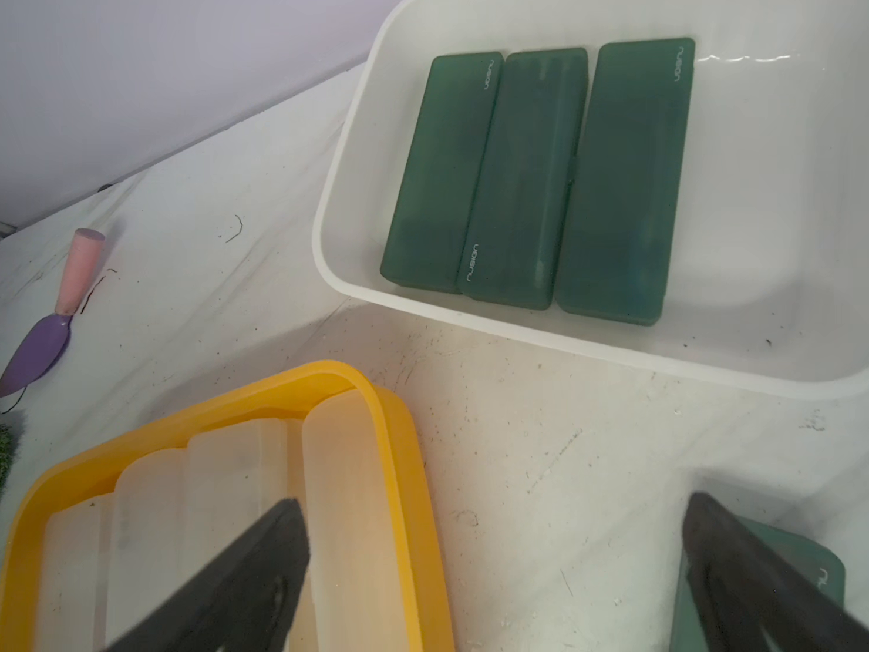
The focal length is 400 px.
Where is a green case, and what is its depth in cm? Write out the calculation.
Pixel: (458, 101)
Edges: (417, 288), (462, 54)
Size in the image = sqrt((462 - 417)^2 + (288 - 54)^2) = 238 px
True size: about 19.6 cm
Distance = focal length * true size / size in the image = 400 * 19.6 / 238 = 32.9 cm
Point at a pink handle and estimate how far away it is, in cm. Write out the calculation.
Pixel: (86, 238)
Edges: (65, 315), (91, 229)
Size in the image = sqrt((91 - 65)^2 + (315 - 229)^2) = 90 px
True size: about 10.6 cm
Distance = focal length * true size / size in the image = 400 * 10.6 / 90 = 47.1 cm
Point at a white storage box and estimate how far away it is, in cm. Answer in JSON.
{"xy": [807, 245], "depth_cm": 25.4}
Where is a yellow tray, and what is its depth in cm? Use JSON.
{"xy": [286, 395], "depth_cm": 27.9}
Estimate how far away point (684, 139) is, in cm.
26.9
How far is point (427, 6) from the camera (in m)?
0.326
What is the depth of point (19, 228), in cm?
60.4
